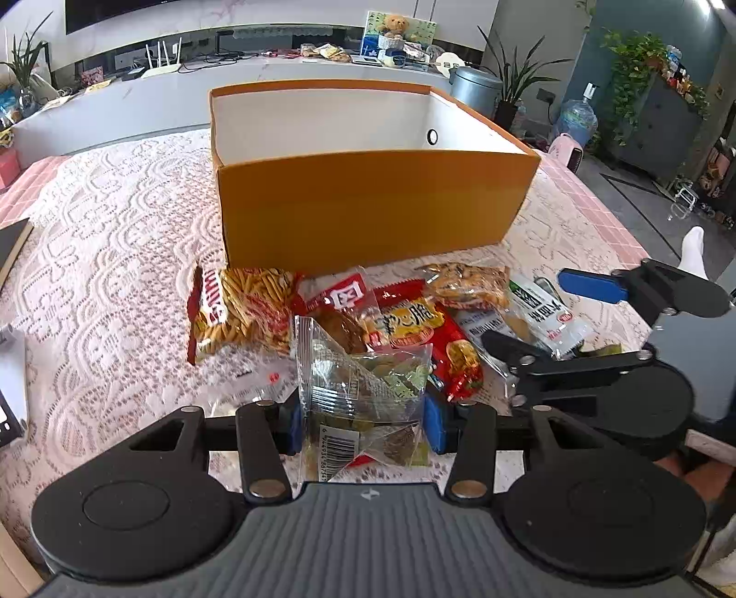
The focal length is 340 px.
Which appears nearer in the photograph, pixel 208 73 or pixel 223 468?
pixel 223 468

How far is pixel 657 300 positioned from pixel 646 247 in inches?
70.69

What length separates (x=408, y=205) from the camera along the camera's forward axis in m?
0.269

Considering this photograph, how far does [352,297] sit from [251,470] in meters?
0.186

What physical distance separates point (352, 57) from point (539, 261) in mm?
1664

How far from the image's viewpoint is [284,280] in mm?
246

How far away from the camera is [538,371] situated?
6.00 inches

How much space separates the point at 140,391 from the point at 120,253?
0.160 metres

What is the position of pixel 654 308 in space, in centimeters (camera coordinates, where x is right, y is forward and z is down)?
(16.9, 15.2, 0.1)

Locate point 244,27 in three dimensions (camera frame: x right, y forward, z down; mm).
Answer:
(-651, 1250, -1446)

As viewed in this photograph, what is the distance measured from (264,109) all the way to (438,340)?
318 mm

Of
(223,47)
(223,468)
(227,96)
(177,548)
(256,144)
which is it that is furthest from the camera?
(223,47)

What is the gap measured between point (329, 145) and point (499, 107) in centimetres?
186.5

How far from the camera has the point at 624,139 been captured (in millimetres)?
1873

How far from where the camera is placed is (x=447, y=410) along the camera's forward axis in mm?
111

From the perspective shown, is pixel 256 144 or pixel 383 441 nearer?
pixel 383 441

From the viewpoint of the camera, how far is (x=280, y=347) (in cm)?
21.7

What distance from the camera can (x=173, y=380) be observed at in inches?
8.36

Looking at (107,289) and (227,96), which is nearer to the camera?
(107,289)

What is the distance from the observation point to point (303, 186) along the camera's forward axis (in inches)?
8.51

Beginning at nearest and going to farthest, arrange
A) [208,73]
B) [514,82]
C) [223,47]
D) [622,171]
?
[208,73] → [223,47] → [514,82] → [622,171]

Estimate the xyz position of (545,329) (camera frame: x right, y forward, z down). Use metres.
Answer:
(0.147, 0.260, 0.019)

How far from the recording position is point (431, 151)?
0.761ft
